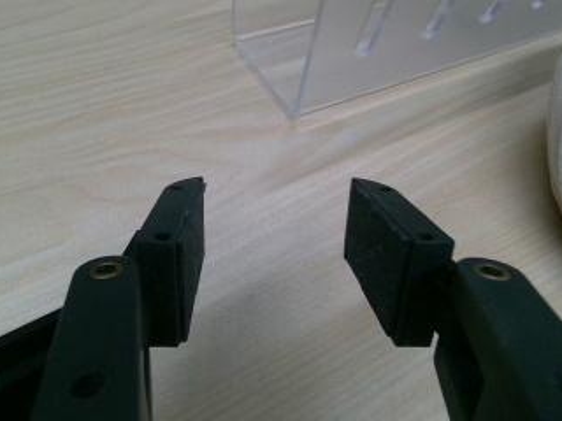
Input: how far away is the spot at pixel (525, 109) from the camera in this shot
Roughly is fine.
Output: about 0.21 metres
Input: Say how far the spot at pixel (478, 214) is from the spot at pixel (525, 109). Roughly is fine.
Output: about 0.09 metres
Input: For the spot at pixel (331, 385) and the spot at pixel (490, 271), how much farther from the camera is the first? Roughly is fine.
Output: about 0.04 metres
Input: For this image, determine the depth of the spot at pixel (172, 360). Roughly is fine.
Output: about 0.12 metres
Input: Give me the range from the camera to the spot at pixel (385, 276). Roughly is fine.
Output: about 0.09 metres
